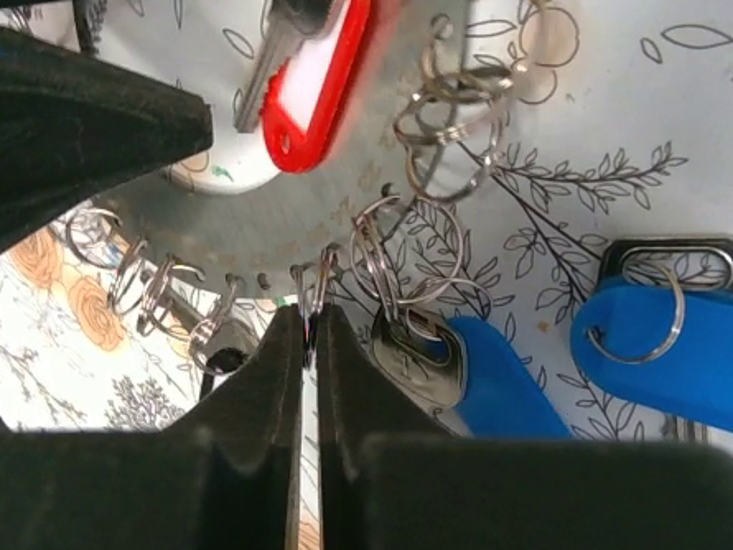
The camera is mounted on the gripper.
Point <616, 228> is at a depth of 11.4 cm.
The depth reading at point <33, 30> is 18.1 cm.
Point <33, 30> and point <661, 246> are 17.7 cm apart.
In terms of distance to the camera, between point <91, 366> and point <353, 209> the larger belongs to point <91, 366>.
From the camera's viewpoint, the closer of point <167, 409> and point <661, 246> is point <661, 246>.
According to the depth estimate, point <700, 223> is 10.7 cm from the camera.
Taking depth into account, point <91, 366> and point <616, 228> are 18.7 cm apart.
